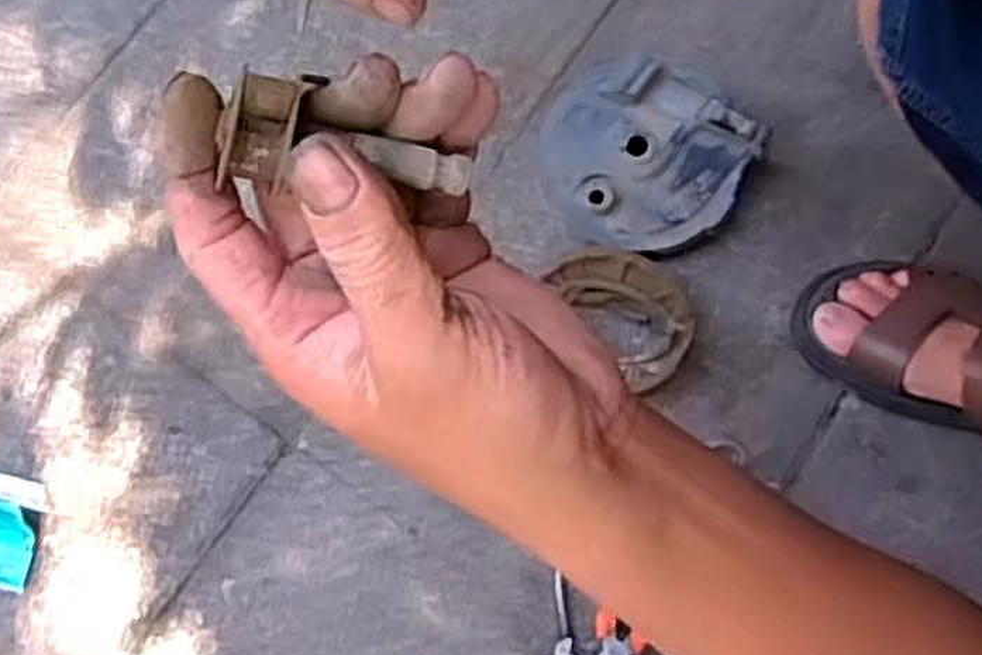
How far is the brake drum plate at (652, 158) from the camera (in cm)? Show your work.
Endpoints: (537, 153), (765, 153)
Real size ≈ 16.6 cm
Size in pixels = 765 - 537 = 228 px
Focal length ≈ 1040 px
Distance = focal length * real size / size in pixels = 1040 * 16.6 / 228 = 75.7 cm
